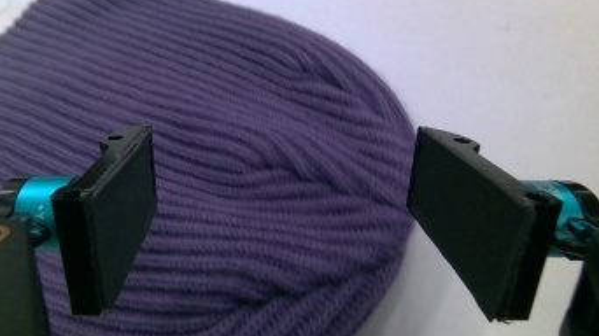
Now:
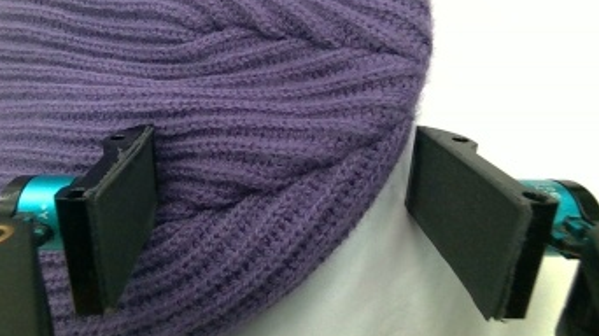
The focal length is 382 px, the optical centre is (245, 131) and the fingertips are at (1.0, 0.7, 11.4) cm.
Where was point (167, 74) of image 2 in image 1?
[227, 194]
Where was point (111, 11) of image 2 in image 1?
[195, 144]
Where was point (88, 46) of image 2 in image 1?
[173, 164]
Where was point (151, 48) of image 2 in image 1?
[219, 174]
